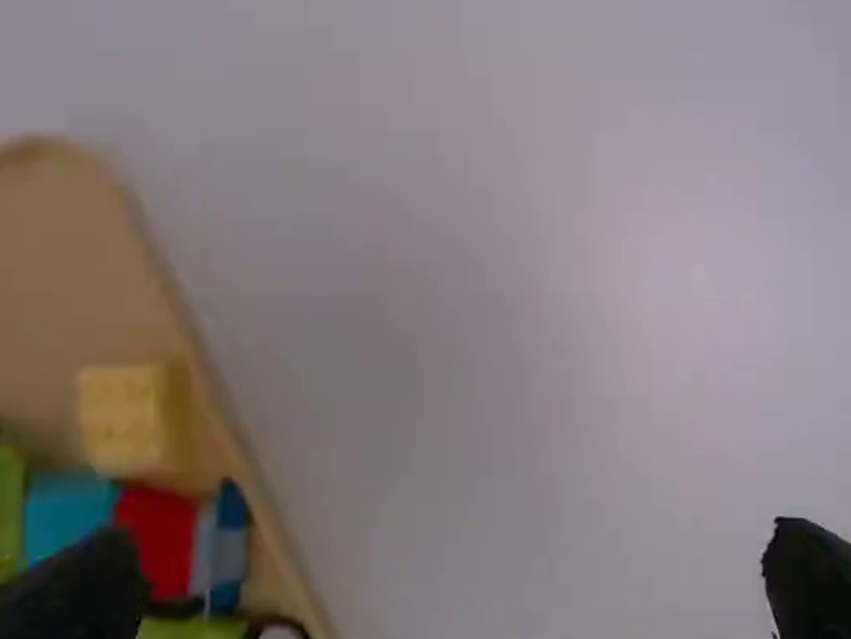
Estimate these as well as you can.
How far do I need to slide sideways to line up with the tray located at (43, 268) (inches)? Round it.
About 7in left, I think.
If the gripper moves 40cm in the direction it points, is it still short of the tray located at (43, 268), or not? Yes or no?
no
